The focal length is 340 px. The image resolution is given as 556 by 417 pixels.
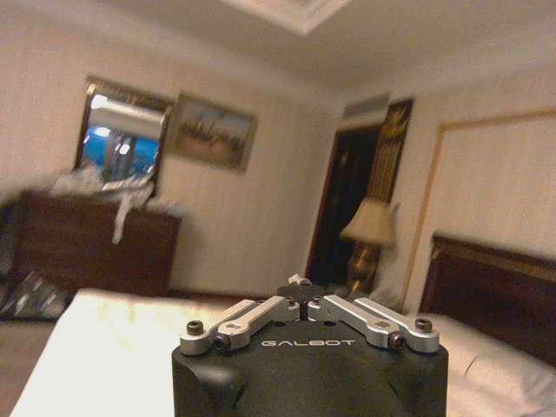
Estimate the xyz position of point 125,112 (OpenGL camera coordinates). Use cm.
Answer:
(-141.4, 92.1, -312.3)

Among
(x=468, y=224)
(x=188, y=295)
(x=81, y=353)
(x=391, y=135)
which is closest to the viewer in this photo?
(x=81, y=353)

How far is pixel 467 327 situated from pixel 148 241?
2450 mm

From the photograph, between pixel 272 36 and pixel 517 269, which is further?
pixel 272 36

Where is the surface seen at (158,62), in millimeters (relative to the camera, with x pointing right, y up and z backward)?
(-1151, 1425, -3233)

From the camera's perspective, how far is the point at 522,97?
2.062 metres

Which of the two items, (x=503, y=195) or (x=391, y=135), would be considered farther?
(x=391, y=135)

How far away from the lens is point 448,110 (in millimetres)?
2549

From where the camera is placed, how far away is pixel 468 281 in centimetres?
209.7

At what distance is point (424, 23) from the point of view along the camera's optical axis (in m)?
2.262

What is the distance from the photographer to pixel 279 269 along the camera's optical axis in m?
3.987

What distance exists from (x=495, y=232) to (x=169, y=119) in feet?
9.426

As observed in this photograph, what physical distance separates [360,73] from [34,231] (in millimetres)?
3106

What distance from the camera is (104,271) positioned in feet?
9.179

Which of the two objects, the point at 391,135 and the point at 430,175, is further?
the point at 391,135

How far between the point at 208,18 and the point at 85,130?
1449 mm

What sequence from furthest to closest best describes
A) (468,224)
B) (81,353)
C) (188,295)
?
(188,295) > (468,224) > (81,353)

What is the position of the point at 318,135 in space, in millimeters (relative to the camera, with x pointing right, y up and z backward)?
(449, 901, -3969)

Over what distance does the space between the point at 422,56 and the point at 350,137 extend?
1.181 meters

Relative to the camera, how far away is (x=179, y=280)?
356.3 cm

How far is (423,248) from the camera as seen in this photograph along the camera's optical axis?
2528 mm

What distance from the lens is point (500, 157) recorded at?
83.17 inches

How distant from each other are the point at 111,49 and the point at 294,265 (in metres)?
2.880
